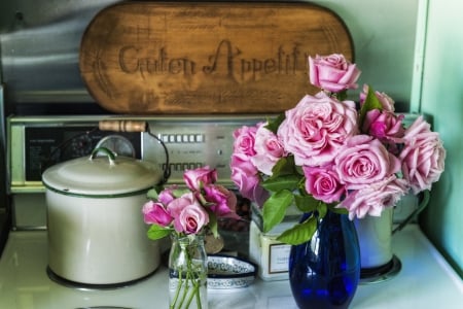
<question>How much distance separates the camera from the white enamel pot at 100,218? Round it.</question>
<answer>Around 181 centimeters.</answer>
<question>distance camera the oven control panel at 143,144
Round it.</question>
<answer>I'd estimate 204 centimeters.</answer>
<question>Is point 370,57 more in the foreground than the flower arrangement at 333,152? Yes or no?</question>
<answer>no</answer>
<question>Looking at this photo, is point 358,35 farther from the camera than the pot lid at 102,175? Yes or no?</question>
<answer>yes</answer>
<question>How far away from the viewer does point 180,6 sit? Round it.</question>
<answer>204 centimeters, roughly.</answer>
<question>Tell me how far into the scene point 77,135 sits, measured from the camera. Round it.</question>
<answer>Depth: 202 centimeters.</answer>
